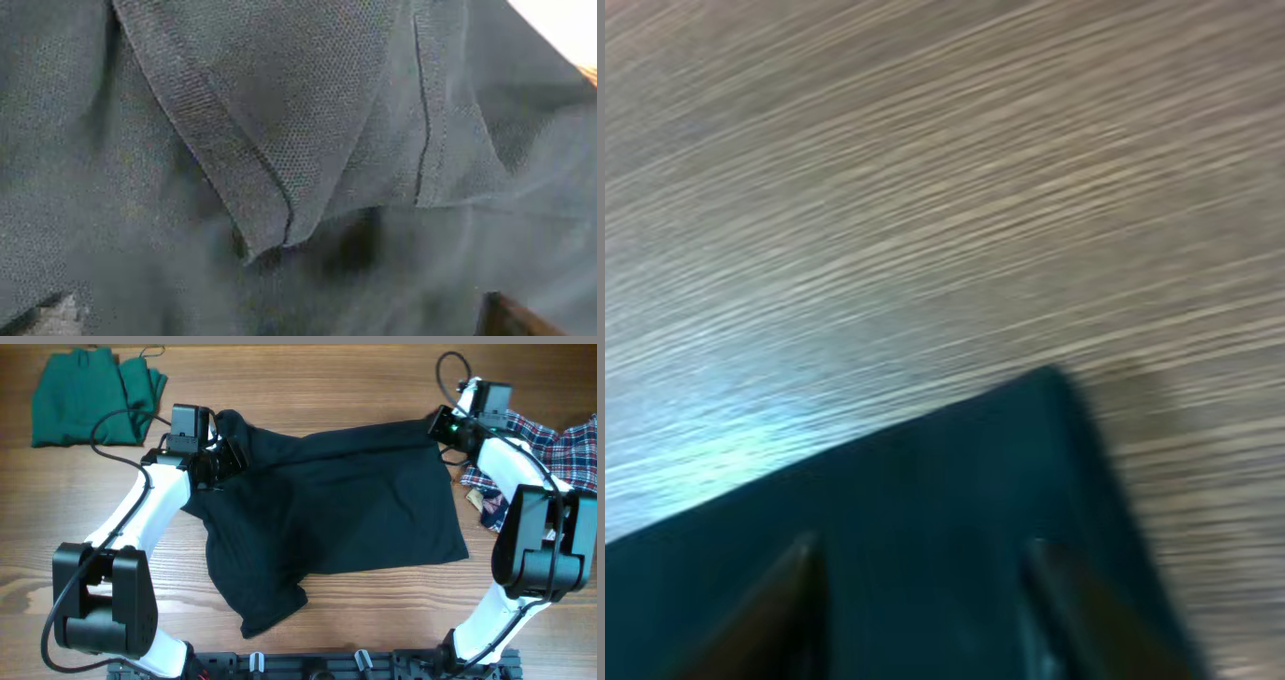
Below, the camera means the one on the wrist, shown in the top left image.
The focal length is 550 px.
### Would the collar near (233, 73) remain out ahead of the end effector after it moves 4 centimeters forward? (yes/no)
Yes

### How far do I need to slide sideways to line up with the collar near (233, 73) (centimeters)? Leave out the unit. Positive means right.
-1.3

